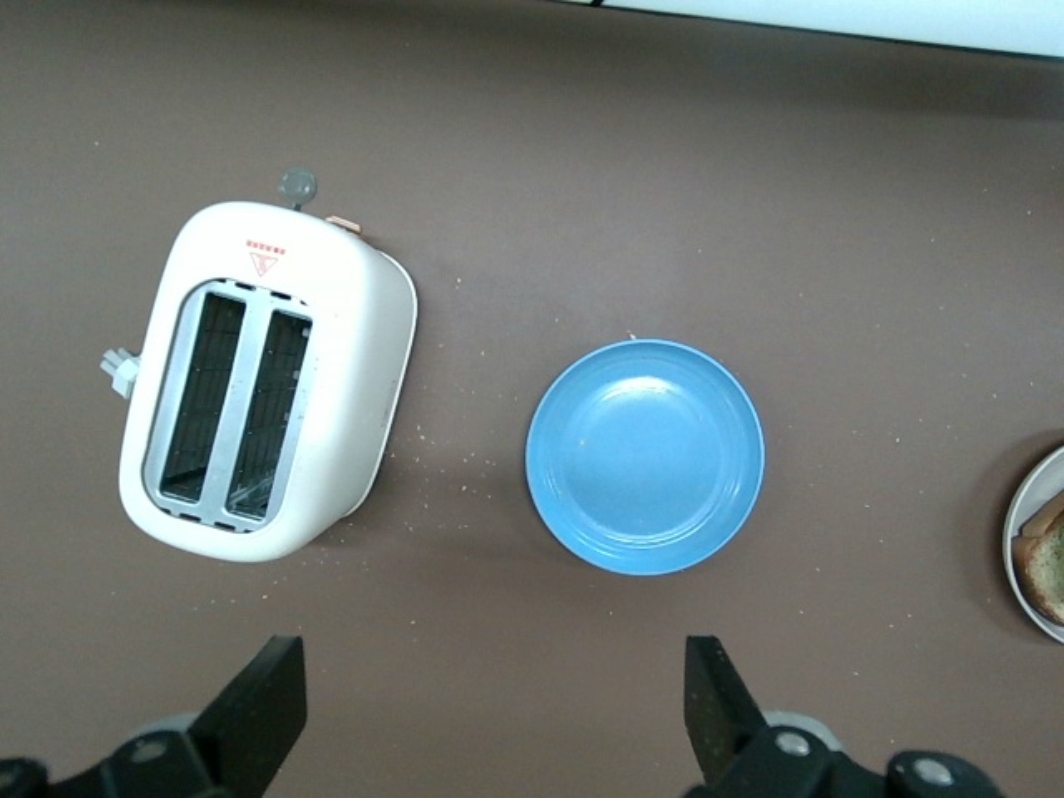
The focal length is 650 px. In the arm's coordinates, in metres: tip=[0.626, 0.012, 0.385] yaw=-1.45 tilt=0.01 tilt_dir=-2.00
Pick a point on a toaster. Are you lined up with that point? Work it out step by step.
Toaster: at (260, 386)
Spot straight below the gripper: (523, 436)
Error right in the image: about -0.161 m
Error up in the image: about 0.056 m
Image right, in the arm's axes = (cos(yaw), sin(yaw)) = (cos(-1.45), sin(-1.45)) = (0.121, -0.993)
Image up, in the arm's axes = (-sin(yaw), cos(yaw)) = (0.993, 0.121)
Move = error right * image right + error up * image up = -0.161 * (0.121, -0.993) + 0.056 * (0.993, 0.121) = (0.036, 0.167) m
Goal = tip + move = (0.626, 0.012) + (0.036, 0.167) = (0.662, 0.179) m
Length of the move = sqrt(0.036^2 + 0.167^2) = 0.171 m
Lined up (within 0.02 m)? 0.171 >= 0.02, so no
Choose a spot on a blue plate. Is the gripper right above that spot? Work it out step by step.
Blue plate: at (644, 456)
Spot straight below the gripper: (523, 436)
Error right in the image: about 0.103 m
Error up in the image: about -0.020 m
Image right, in the arm's axes = (cos(yaw), sin(yaw)) = (cos(-1.45), sin(-1.45)) = (0.121, -0.993)
Image up, in the arm's axes = (-sin(yaw), cos(yaw)) = (0.993, 0.121)
Move = error right * image right + error up * image up = 0.103 * (0.121, -0.993) + (-0.020) * (0.993, 0.121) = (-0.007, -0.105) m
Goal = tip + move = (0.626, 0.012) + (-0.007, -0.105) = (0.619, -0.093) m
Length of the move = sqrt((-0.007)^2 + (-0.105)^2) = 0.105 m
Lined up (within 0.02 m)? 0.105 >= 0.02, so no
